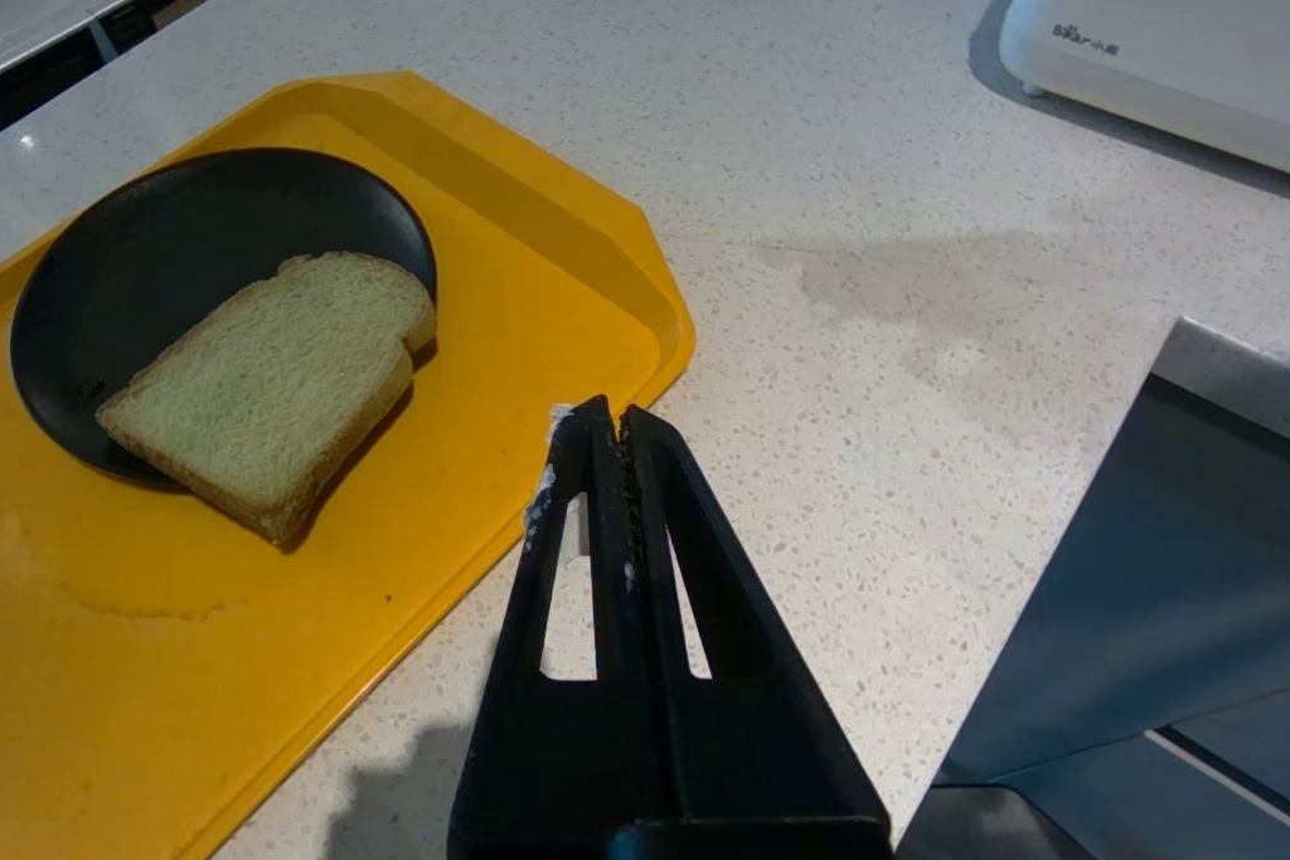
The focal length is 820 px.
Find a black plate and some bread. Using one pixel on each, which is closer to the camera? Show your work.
Black plate: pixel (189, 234), depth: about 41.9 cm
Bread: pixel (267, 392), depth: about 34.3 cm
Comparison: 34.3 < 41.9
Closer: bread
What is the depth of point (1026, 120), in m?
0.476
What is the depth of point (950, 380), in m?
0.388
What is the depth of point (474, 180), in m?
0.436
